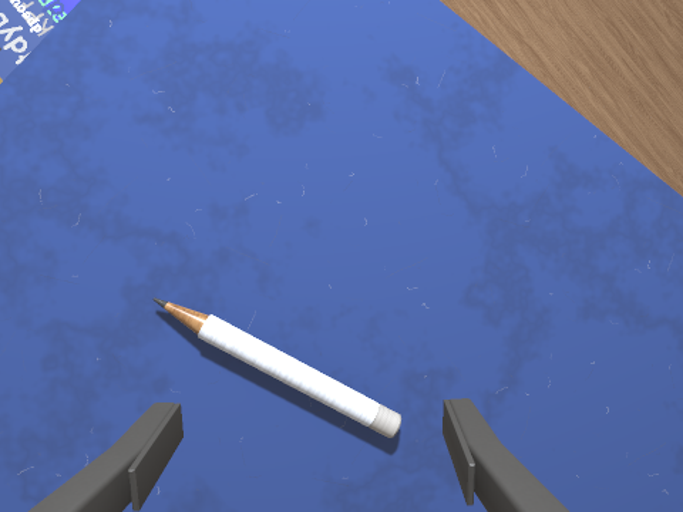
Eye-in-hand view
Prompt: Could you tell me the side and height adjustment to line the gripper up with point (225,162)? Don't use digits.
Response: Left: five centimetres and up: six centimetres.

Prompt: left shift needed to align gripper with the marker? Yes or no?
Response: Yes.

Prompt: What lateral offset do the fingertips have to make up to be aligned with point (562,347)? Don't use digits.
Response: Right: twelve centimetres.

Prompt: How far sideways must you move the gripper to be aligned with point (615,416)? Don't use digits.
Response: Right: fifteen centimetres.

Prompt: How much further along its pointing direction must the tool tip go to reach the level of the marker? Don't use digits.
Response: Ten centimetres.

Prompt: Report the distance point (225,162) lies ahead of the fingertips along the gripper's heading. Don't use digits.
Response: Fourteen centimetres.

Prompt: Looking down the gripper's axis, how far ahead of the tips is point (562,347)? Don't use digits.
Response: Thirteen centimetres.

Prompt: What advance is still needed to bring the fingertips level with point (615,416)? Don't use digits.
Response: Twelve centimetres.

